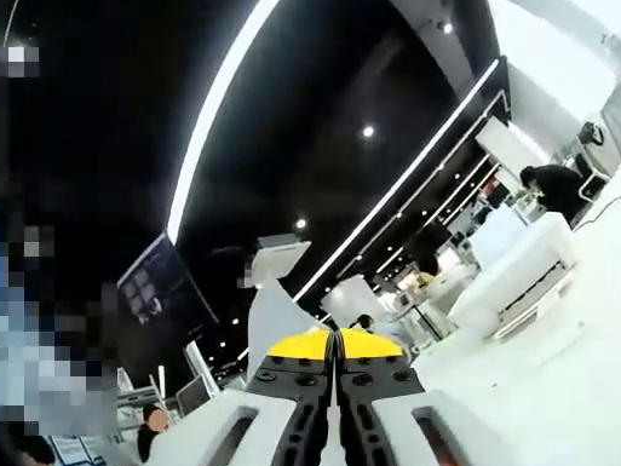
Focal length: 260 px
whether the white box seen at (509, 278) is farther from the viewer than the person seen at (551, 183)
no
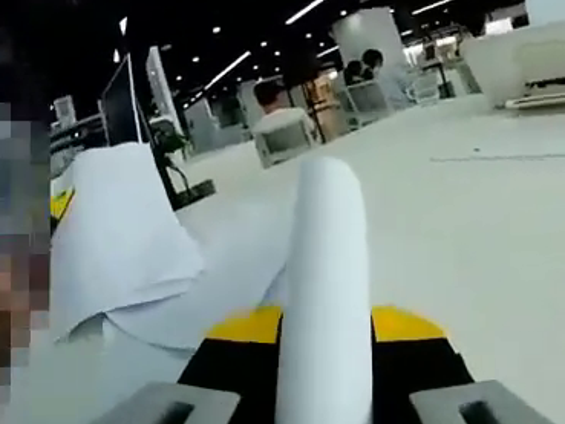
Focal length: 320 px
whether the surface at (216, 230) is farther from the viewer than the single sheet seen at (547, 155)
yes
